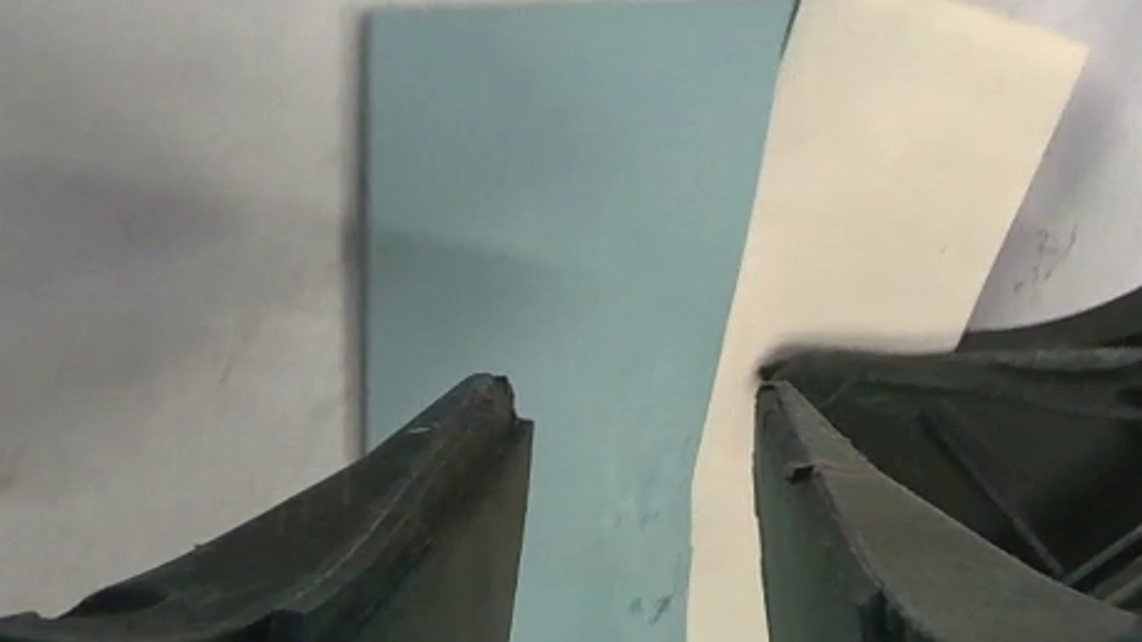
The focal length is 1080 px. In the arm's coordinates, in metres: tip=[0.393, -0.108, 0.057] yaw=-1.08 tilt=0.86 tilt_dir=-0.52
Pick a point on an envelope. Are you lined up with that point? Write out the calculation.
Envelope: at (553, 220)
Where the gripper would land if lowered vertically: (429, 282)
Offset right in the picture ≈ 0.026 m
Offset up in the picture ≈ 0.004 m
Picture right, in the arm's axes = (cos(yaw), sin(yaw)) = (cos(-1.08), sin(-1.08)) = (0.471, -0.882)
Picture up, in the arm's axes = (-sin(yaw), cos(yaw)) = (0.882, 0.471)
Move = offset right × picture right + offset up × picture up = 0.026 × (0.471, -0.882) + 0.004 × (0.882, 0.471) = (0.016, -0.021) m
Goal = tip + move = (0.393, -0.108) + (0.016, -0.021) = (0.409, -0.129) m
Length of the move = √(0.016² + (-0.021)²) = 0.026 m
Lined up (within 0.02 m)? 0.026 ≥ 0.02, so no
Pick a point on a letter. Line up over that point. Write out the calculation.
Letter: at (889, 210)
Where the gripper would land if lowered vertically: (429, 282)
Offset right in the picture ≈ 0.105 m
Offset up in the picture ≈ -0.011 m, after correcting for the viewing angle (in raw pixels, the point is above the landing spot)
Picture right, in the arm's axes = (cos(yaw), sin(yaw)) = (cos(-1.08), sin(-1.08)) = (0.471, -0.882)
Picture up, in the arm's axes = (-sin(yaw), cos(yaw)) = (0.882, 0.471)
Move = offset right × picture right + offset up × picture up = 0.105 × (0.471, -0.882) + (-0.011) × (0.882, 0.471) = (0.040, -0.098) m
Goal = tip + move = (0.393, -0.108) + (0.040, -0.098) = (0.433, -0.206) m
Length of the move = √(0.040² + (-0.098)²) = 0.106 m
Lined up to begin with (within 0.02 m)? 0.106 ≥ 0.02, so no
